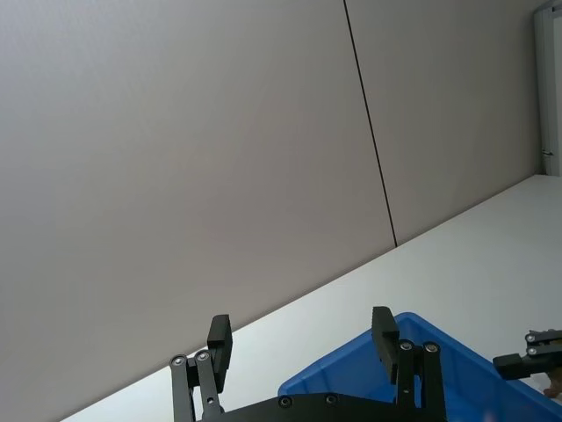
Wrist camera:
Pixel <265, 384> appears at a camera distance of 45 centimeters.
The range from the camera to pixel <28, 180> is 44 centimeters.
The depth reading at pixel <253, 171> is 55 centimeters.
